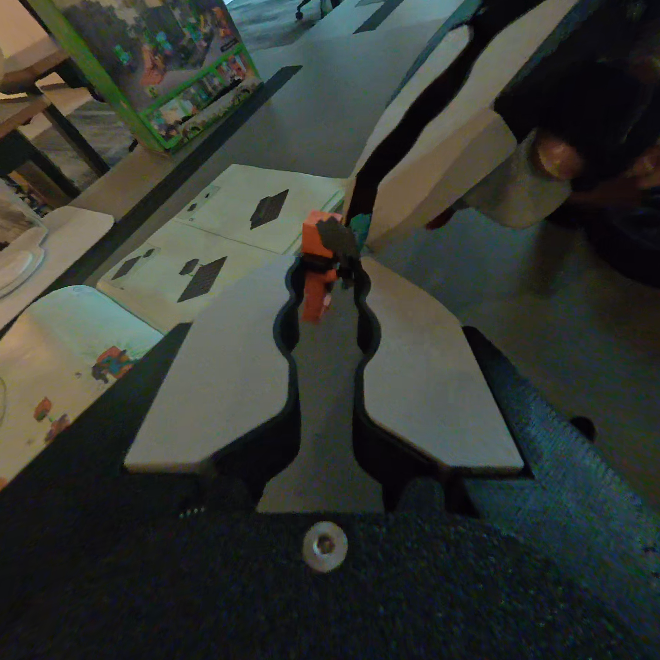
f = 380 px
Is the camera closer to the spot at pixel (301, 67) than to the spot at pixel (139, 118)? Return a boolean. false
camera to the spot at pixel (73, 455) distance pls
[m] 0.067 m
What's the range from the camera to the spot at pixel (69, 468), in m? 0.065 m
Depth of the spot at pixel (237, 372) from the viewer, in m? 0.082 m
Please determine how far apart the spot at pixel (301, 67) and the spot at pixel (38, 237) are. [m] 0.439 m
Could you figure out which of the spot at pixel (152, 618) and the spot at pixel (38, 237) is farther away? the spot at pixel (38, 237)
